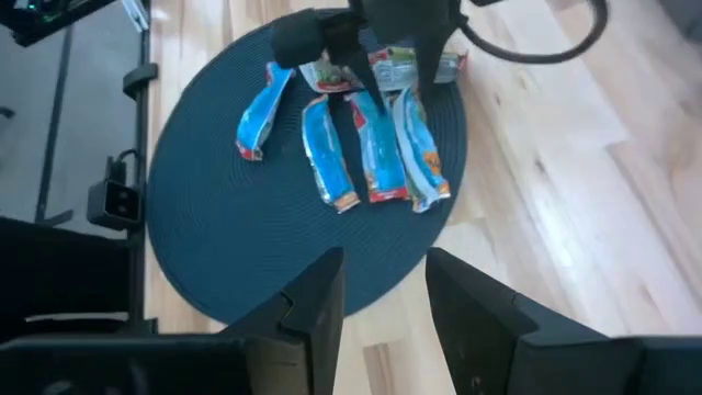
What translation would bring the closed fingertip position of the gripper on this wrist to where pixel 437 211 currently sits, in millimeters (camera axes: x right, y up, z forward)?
(64, 8, 209)

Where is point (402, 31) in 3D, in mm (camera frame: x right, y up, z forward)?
(31, 108, 227)

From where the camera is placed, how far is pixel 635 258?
263 mm

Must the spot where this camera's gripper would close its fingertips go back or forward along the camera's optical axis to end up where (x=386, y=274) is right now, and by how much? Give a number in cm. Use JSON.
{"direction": "forward", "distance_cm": 20.3}

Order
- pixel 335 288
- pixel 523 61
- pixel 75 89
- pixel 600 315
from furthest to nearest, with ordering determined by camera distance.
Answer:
pixel 75 89 → pixel 523 61 → pixel 600 315 → pixel 335 288

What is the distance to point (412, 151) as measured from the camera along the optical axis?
0.323 meters

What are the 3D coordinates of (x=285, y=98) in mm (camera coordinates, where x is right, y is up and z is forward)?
(-79, 119, 417)

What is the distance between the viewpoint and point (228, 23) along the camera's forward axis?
496 mm

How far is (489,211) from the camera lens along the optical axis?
0.306m

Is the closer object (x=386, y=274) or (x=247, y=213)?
(x=386, y=274)

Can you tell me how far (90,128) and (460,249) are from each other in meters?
2.196

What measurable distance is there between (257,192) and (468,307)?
33.5 cm

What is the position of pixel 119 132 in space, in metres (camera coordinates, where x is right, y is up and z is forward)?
(-1.186, 0.341, 1.789)

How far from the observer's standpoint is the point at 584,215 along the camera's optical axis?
0.283 metres

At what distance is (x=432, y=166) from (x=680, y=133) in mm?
195

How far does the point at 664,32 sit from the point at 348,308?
37.0 cm

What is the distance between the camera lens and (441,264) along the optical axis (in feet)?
0.299

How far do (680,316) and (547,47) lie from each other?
0.818ft

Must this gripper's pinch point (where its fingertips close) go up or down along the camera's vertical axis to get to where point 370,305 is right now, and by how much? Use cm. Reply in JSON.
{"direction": "down", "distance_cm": 7.4}

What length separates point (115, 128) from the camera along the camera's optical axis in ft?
5.920

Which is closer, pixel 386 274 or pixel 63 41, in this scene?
pixel 386 274

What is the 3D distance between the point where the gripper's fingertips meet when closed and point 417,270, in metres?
0.208

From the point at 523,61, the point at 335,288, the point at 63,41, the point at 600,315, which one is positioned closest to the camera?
the point at 335,288

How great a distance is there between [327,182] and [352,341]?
0.145 metres

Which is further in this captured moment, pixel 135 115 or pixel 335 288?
pixel 135 115

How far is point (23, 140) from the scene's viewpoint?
200.7 cm

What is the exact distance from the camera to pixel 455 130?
0.339 meters
